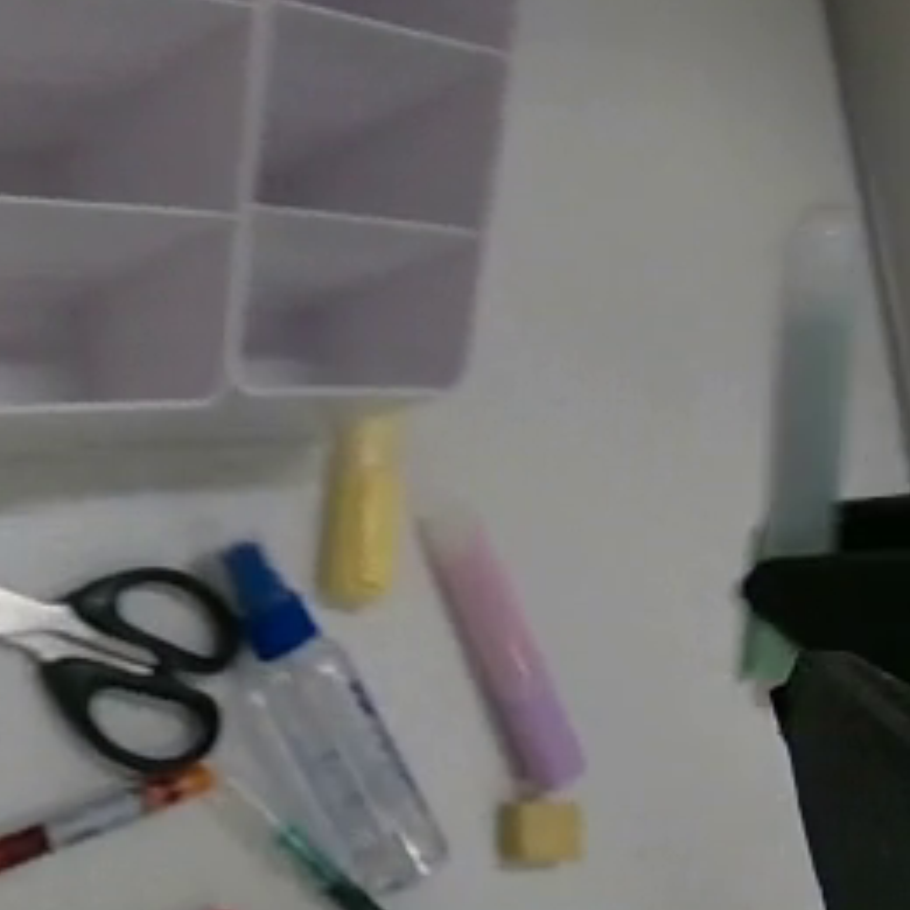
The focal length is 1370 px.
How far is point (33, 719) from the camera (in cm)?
40.6
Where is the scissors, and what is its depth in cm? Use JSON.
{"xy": [89, 649], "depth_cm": 41.9}
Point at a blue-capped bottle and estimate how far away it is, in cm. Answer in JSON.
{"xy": [330, 764], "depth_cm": 45.5}
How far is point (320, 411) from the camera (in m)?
0.439
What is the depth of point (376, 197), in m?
0.470
